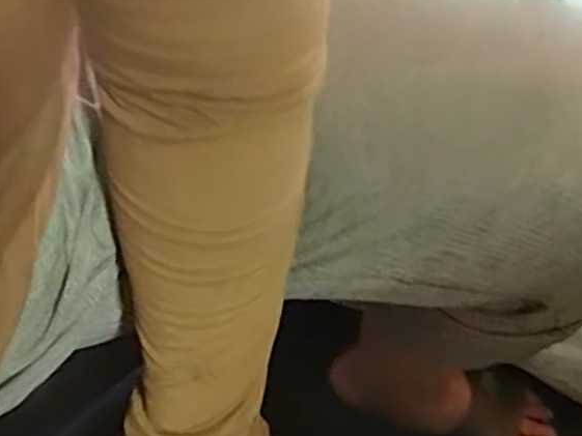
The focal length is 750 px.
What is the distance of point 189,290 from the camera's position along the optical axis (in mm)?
328

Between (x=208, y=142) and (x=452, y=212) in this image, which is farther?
(x=452, y=212)

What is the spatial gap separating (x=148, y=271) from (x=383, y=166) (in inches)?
4.47

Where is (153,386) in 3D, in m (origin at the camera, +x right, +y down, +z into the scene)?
(-0.068, 0.085, 0.368)

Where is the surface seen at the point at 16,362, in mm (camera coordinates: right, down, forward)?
(-130, 70, 356)

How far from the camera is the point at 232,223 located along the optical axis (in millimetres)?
308

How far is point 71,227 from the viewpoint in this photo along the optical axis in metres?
0.349

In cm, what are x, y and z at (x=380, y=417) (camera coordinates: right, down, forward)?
(8.4, 18.8, 68.1)

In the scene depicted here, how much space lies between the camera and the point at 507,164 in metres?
0.301

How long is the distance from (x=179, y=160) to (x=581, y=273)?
0.187 meters

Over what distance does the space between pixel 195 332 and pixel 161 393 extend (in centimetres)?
4.6

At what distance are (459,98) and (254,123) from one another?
0.283 feet

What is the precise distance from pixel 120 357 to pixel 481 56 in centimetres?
46.3

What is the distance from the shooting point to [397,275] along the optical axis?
1.175ft

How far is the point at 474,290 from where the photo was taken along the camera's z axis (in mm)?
350

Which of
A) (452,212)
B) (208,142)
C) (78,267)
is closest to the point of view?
(208,142)

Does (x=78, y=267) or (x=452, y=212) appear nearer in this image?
(x=452, y=212)

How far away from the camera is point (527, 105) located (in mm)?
295

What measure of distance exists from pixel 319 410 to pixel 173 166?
0.444m

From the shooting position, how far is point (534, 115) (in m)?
0.293

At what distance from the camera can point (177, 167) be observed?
0.299 meters

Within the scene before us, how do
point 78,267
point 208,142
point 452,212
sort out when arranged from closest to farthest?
point 208,142 → point 452,212 → point 78,267
